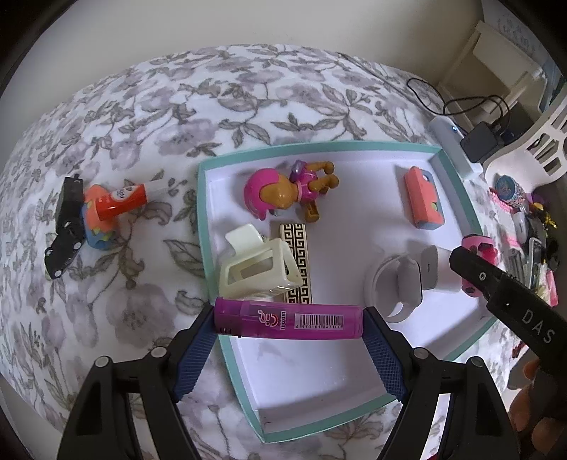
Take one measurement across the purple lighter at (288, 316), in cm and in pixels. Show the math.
Real size ≈ 1.8 cm
Opposite edges: (287, 339), (289, 303)
Apparent size = √((289 − 287)² + (339 − 303)²) = 36 px
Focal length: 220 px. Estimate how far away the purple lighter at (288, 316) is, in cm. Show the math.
Depth = focal length × real size ÷ apparent size = 220 × 1.8 ÷ 36 = 11.0 cm
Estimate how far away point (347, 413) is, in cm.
13.0
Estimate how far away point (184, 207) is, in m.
0.182
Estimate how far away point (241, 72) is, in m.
0.247
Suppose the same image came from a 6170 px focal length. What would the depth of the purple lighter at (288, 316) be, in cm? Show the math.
Depth = focal length × real size ÷ apparent size = 6170 × 1.8 ÷ 36 = 308.5 cm
